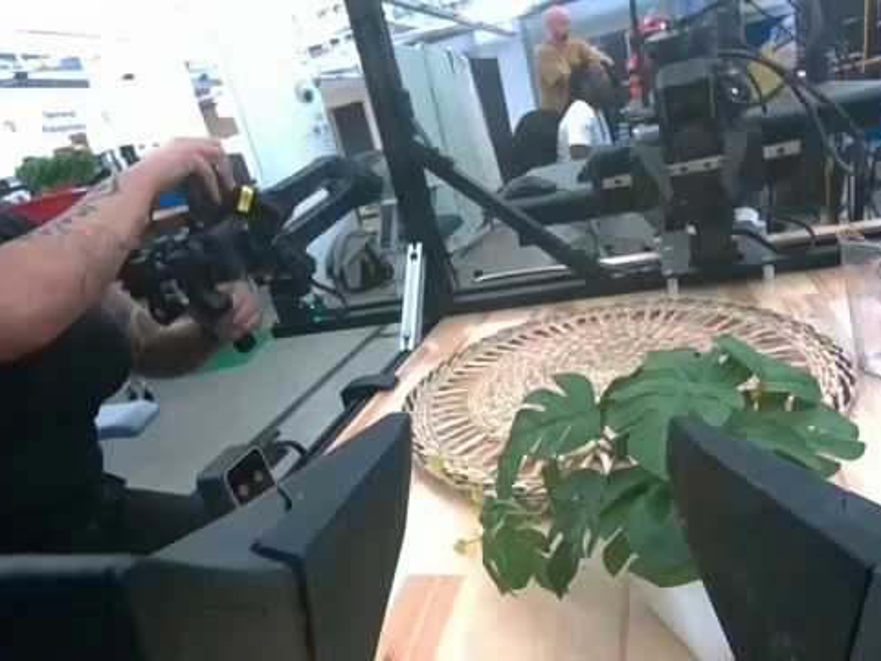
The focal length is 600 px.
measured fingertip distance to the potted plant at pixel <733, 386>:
15.4 cm.
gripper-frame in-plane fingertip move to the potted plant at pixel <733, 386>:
8.7 cm right, 4.6 cm down.
